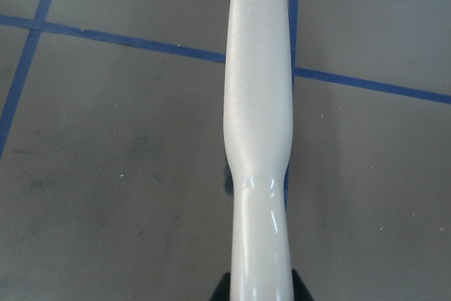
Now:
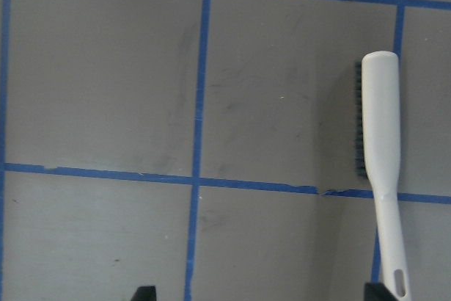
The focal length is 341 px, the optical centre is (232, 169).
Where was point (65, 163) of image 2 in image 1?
out of view
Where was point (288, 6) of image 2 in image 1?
[144, 60]
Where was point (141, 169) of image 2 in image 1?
out of view
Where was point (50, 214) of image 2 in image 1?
out of view
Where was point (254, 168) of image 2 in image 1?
[61, 285]
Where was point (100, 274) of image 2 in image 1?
out of view
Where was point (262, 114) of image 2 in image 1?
[87, 197]
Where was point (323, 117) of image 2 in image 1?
[181, 207]
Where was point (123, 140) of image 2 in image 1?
out of view
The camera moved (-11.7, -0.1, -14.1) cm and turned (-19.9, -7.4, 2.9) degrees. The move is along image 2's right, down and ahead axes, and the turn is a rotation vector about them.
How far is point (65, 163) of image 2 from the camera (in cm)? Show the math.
Match in image 1: out of view, so can't triangulate
Estimated depth ~ 42.4 cm
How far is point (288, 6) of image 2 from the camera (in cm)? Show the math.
Match in image 1: (144, 60)
Lens distortion: small
Corrected for the turn = (144, 60) rotated by (19.9, 7.4, -2.9) degrees = (168, -83)
Parallax in x = 168 - 288 = -120 px
Pixels from centre = 168 - 232 = -64 px
Depth = (focal length * move right - pixels from centre * move ahead) / parallax = (341 * (-11.7) - (-64) * (-14.1)) / (-120) = (-3989.7 - 902.4) / (-120) = -4892.1 / (-120) = 40.8 cm
